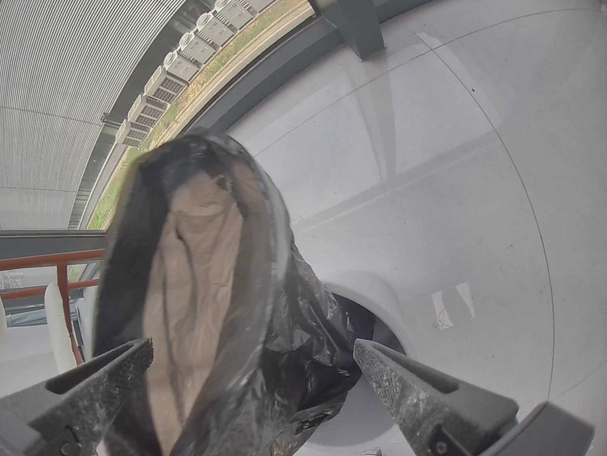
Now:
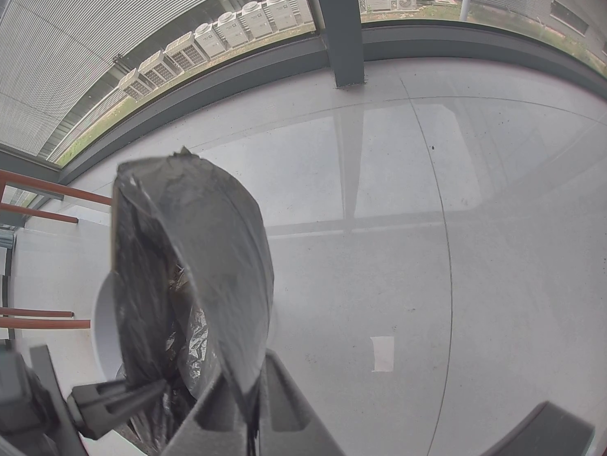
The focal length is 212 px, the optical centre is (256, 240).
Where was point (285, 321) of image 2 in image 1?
[403, 298]
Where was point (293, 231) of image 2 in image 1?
[383, 211]
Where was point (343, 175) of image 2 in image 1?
[408, 142]
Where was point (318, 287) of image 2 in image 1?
[424, 256]
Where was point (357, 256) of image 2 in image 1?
[450, 213]
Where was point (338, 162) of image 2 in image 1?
[399, 131]
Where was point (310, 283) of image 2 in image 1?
[416, 254]
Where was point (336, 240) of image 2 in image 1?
[426, 205]
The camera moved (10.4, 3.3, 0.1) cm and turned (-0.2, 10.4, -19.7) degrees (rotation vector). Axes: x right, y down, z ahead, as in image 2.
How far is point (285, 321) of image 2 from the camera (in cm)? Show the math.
Same point in image 1: (403, 298)
Lens distortion: too large to triangulate
Estimated depth ≈ 37.9 cm
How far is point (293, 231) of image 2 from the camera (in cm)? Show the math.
Same point in image 1: (383, 211)
Lens distortion: too large to triangulate
Estimated depth ≈ 39.4 cm
